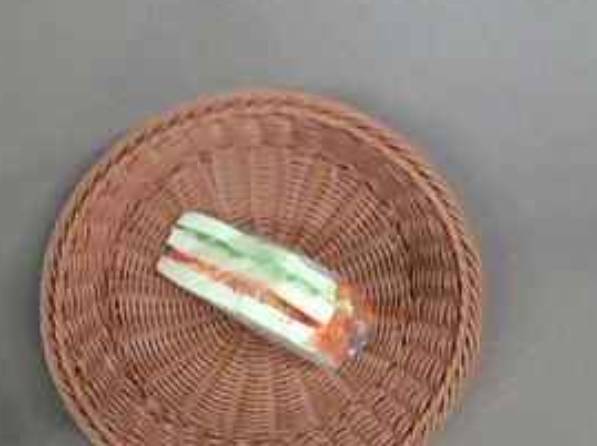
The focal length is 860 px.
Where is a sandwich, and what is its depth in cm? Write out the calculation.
Location: (262, 294)
Edge pixels: (247, 323), (289, 250)
Span in pixels = √((289 − 247)² + (323 − 250)²) = 84 px
True span ≈ 5.2 cm
Depth = focal length × true span / span in pixels = 860 × 5.2 / 84 = 53.2 cm
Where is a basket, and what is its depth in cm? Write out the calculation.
Location: (154, 436)
Edge pixels: (41, 302), (482, 302)
Span in pixels = 482 − 41 = 441 px
True span ≈ 29.4 cm
Depth = focal length × true span / span in pixels = 860 × 29.4 / 441 = 57.3 cm
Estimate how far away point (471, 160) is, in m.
0.607
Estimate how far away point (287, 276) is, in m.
0.522
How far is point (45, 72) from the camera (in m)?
0.596
